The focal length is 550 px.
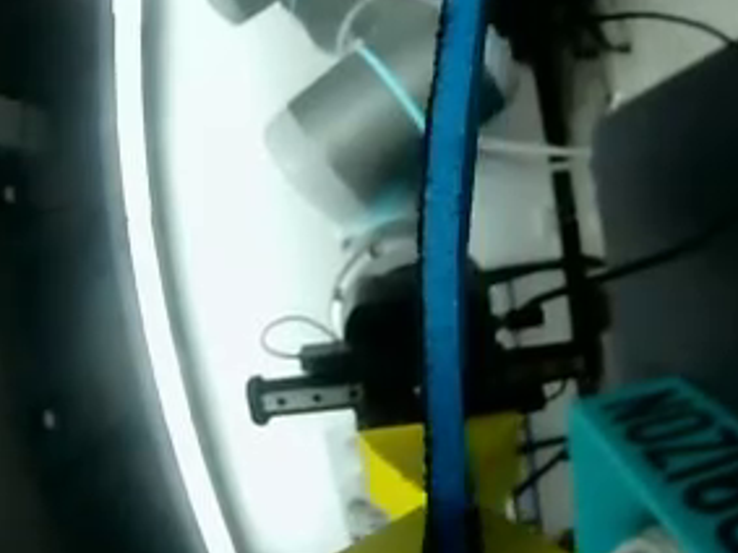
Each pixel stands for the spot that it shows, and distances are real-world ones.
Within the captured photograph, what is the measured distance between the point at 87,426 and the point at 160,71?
2190 mm

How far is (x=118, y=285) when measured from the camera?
282.3 cm

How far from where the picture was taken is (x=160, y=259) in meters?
3.19

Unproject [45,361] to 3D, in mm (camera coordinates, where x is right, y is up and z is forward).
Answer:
(-1974, -475, 2892)

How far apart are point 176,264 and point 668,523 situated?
3168 millimetres

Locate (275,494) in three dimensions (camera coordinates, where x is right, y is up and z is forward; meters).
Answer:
(-0.628, -1.359, 3.269)

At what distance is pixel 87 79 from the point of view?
281.1 centimetres

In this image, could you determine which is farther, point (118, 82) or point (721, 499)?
point (118, 82)

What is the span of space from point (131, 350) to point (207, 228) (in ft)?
2.72

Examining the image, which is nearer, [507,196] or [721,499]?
[721,499]

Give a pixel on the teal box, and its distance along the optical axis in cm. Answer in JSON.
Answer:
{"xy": [728, 549], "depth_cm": 30.3}

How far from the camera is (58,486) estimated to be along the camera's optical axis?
276.4 centimetres

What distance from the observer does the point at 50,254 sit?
9.558 ft

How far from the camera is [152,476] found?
3043 millimetres

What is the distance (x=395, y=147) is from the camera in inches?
13.06

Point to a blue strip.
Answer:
[455, 181]

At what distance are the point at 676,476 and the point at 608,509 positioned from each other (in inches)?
10.90

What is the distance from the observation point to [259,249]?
312.3cm
